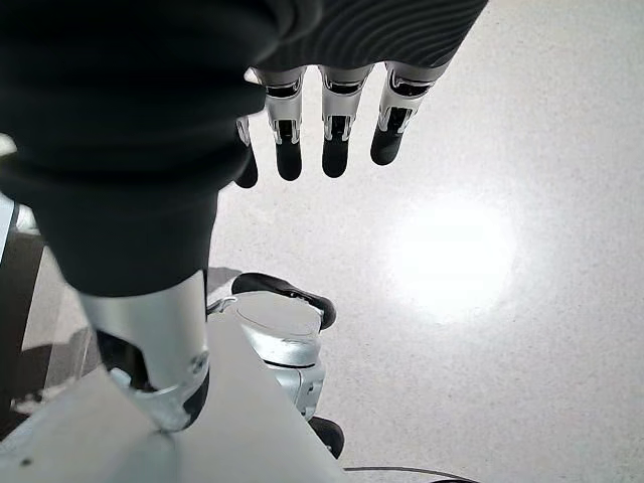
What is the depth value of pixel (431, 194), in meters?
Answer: The camera is 0.597 meters from pixel (431, 194).
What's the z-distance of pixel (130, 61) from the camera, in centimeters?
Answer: Estimated at 3.8 centimeters.
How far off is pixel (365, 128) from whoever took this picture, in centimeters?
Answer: Maybe 61.6 centimeters.
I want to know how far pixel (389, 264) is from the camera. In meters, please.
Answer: Close to 0.584 meters.
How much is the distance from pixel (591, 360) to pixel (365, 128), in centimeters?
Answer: Roughly 58.9 centimeters in a straight line.
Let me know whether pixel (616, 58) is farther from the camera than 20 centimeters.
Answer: Yes
